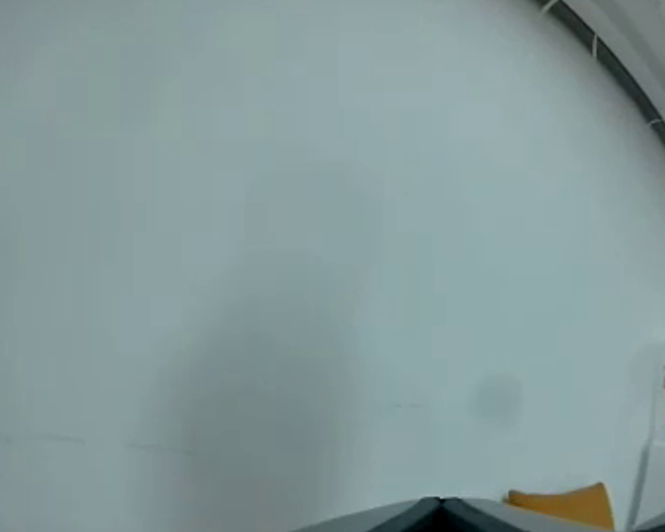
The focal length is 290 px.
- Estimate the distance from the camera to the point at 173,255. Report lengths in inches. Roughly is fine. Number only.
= 18
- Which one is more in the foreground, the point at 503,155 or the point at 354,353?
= point at 354,353
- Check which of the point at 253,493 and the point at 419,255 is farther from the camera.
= point at 419,255
